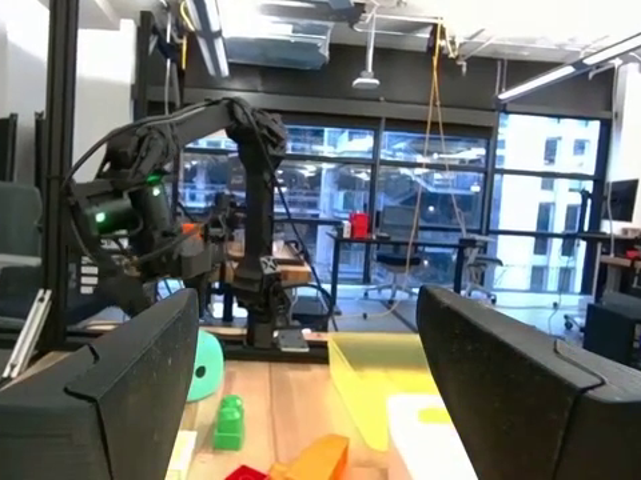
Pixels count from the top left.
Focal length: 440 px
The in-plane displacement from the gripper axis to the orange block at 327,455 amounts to 1.6 inches right and 12.0 inches down.
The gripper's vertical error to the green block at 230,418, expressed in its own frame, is 12.2 inches down.
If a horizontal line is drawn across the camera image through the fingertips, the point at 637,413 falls below it.
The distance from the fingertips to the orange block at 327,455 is 15.3 inches.
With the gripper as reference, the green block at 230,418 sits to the left.
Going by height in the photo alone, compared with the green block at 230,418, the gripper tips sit higher.
